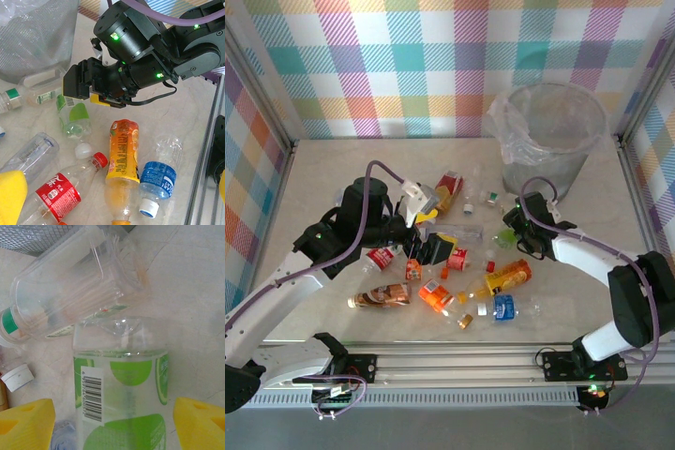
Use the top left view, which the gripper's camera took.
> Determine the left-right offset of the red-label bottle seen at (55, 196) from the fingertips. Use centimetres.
Looks like 9.9 centimetres left.
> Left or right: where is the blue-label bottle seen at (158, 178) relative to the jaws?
Confirmed: right.
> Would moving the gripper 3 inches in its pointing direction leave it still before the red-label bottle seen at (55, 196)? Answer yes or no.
Yes.
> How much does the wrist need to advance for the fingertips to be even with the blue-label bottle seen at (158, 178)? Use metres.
That'd be 0.186 metres.
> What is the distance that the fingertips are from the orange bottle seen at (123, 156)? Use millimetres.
267 millimetres, roughly.
